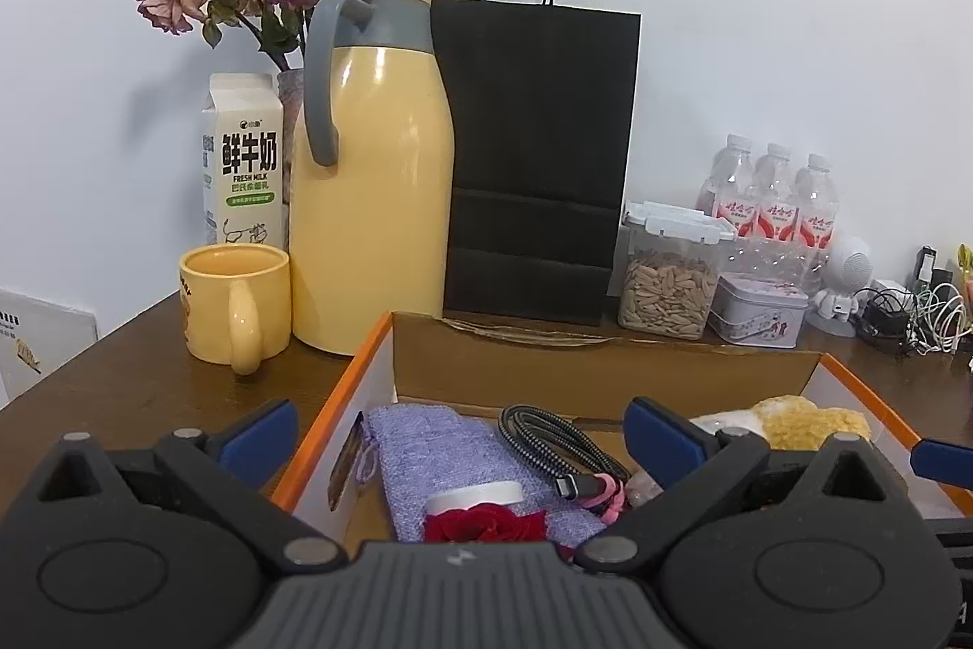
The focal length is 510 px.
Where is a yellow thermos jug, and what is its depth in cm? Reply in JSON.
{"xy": [371, 174], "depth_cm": 37.8}
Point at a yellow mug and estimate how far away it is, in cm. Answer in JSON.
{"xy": [236, 307], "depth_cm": 33.5}
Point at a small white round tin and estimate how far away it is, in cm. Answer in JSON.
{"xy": [474, 494], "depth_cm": 18.6}
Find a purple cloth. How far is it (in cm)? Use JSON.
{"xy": [438, 453], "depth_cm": 24.3}
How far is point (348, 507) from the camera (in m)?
0.23
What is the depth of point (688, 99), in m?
0.57
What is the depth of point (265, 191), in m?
0.49
